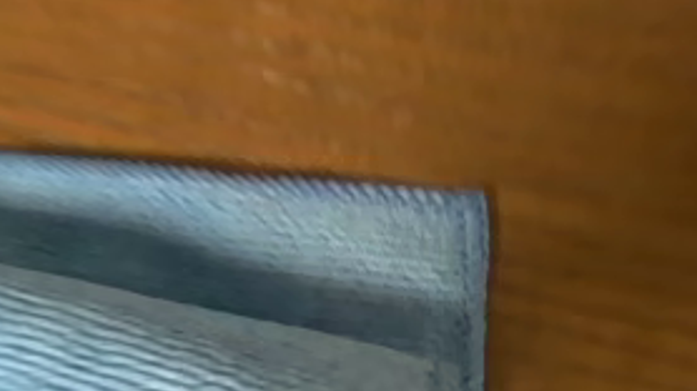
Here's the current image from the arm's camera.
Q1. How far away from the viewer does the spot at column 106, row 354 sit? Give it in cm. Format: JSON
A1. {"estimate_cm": 13.8}

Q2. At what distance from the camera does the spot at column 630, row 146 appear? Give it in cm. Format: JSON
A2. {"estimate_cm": 15.1}

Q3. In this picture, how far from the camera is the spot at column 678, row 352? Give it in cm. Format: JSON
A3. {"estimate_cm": 14.6}

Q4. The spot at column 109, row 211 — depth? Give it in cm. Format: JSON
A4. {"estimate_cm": 15.7}

